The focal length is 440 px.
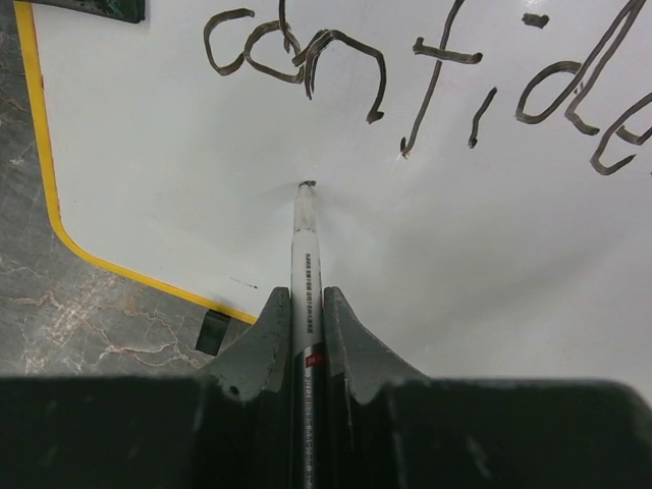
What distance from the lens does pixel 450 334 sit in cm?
22.0

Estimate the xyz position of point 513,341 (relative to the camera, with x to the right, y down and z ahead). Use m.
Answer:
(0.091, 0.047, 0.214)

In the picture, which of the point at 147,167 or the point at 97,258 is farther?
the point at 97,258

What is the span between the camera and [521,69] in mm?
135

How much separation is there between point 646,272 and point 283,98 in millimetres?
154

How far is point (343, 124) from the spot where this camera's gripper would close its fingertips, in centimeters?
6.3

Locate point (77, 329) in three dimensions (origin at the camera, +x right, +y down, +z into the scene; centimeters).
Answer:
(-14.6, 5.0, 25.3)

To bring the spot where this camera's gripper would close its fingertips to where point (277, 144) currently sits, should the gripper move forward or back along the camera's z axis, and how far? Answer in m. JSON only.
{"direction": "forward", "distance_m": 0.020}

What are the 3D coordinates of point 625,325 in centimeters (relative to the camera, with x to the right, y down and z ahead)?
(13.0, 3.5, 19.3)

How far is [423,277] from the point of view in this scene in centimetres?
19.8

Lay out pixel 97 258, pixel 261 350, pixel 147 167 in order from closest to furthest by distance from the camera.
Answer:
pixel 261 350 → pixel 147 167 → pixel 97 258

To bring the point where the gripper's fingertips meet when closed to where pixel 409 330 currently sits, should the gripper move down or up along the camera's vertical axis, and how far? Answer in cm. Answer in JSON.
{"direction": "down", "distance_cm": 2.6}

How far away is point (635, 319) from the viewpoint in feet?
0.622

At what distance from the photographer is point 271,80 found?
0.502ft

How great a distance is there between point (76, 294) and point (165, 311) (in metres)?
0.052

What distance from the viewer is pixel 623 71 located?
13.0 centimetres

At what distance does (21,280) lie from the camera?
0.250m

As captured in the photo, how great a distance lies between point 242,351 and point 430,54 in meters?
0.107

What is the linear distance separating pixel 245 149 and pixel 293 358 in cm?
10.8

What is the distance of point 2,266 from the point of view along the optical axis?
249 millimetres

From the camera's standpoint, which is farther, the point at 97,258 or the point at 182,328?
the point at 182,328

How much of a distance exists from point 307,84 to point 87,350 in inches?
8.11

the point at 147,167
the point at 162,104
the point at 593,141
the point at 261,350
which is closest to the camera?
the point at 261,350

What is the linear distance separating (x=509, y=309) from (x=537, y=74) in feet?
0.347

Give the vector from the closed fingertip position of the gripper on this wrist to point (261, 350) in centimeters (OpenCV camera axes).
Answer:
(-0.8, 0.4, -6.1)

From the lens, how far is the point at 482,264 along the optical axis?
7.36 inches

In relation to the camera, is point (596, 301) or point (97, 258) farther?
point (97, 258)
